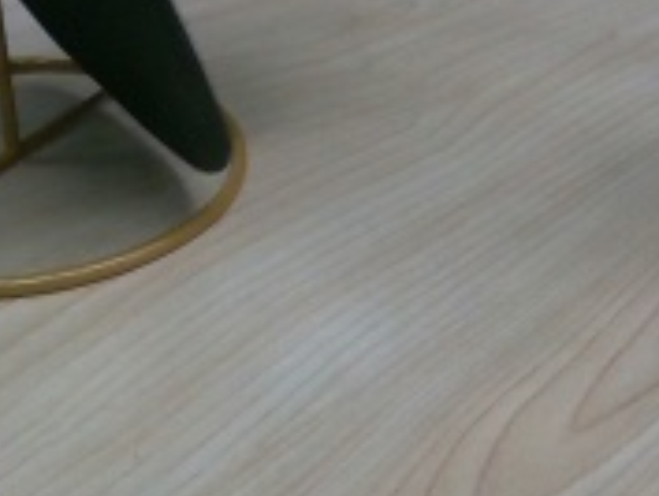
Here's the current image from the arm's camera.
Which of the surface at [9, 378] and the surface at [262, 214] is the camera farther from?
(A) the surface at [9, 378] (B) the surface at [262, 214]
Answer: B
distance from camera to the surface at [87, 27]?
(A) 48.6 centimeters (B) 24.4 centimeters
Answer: B
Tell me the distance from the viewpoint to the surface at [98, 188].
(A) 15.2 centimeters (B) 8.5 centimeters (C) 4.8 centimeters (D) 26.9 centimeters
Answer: D
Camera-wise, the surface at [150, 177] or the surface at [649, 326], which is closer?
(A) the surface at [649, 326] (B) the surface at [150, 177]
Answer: A
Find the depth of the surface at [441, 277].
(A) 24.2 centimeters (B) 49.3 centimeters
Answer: A
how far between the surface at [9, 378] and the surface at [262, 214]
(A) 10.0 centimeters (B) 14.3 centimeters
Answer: A
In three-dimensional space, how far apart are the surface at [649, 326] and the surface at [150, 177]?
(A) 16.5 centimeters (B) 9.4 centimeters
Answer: A
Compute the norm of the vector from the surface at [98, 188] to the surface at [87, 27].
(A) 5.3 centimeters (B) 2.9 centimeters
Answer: A
